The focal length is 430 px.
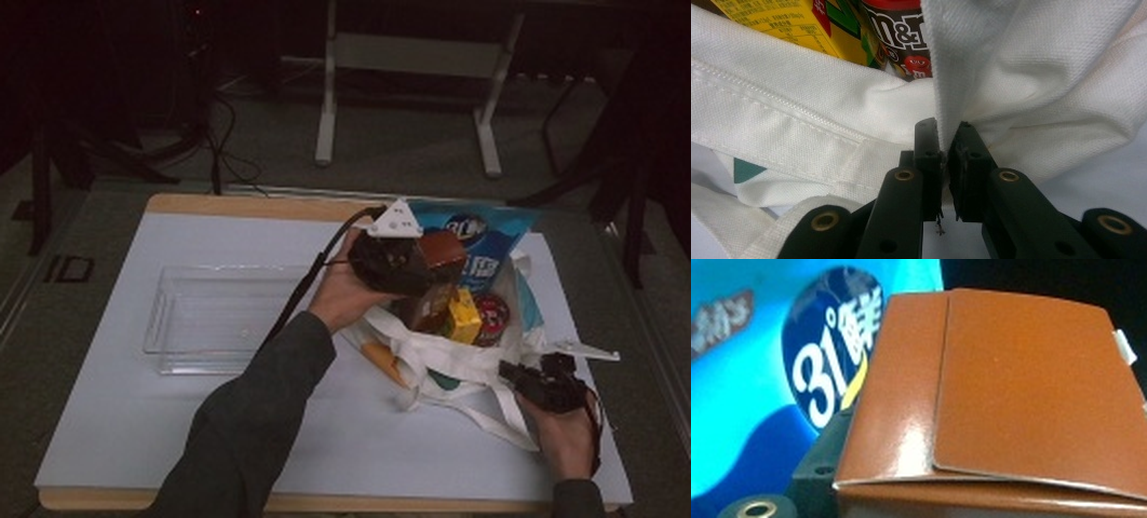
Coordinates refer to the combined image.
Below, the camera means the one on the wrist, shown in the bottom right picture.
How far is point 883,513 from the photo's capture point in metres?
0.067

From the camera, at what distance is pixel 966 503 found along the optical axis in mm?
64

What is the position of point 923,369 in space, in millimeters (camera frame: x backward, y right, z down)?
(-88, 1, -4)

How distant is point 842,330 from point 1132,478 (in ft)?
0.390

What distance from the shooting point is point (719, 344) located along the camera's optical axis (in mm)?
113

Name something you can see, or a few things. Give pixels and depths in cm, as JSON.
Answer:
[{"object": "carton", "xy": [1016, 403], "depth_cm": 7.9}]

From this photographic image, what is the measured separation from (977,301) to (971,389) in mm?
43

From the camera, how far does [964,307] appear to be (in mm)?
112

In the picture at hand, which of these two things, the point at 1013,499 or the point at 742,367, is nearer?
the point at 1013,499

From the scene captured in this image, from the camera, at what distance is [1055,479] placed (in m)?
0.064

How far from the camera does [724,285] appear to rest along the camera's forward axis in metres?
0.112

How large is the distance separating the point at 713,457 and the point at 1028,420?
0.270 feet

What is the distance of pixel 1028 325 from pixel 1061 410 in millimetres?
32

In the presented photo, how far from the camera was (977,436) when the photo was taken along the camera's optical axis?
7.1 cm

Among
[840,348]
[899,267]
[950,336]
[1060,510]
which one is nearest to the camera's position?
[1060,510]

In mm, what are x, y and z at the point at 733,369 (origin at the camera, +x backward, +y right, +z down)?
(-117, -50, -5)

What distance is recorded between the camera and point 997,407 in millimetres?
78

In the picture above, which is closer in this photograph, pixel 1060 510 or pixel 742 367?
pixel 1060 510
